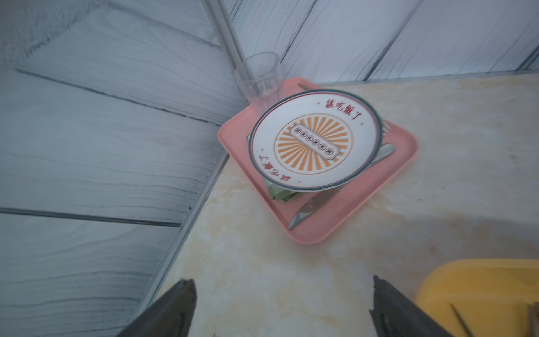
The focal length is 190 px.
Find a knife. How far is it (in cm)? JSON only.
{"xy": [315, 204], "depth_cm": 25.2}
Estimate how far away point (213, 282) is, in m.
0.24
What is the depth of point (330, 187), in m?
0.22
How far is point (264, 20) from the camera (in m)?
0.37
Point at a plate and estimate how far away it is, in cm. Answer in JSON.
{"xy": [315, 139], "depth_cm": 28.7}
